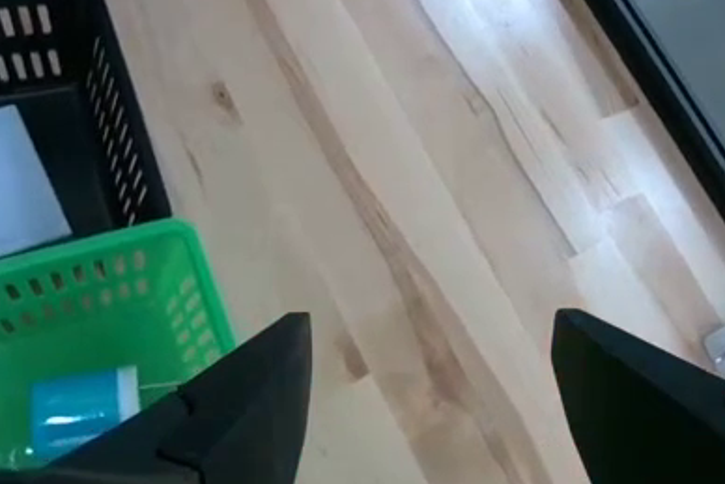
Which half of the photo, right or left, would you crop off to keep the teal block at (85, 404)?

right

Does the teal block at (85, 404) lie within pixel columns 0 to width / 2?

yes

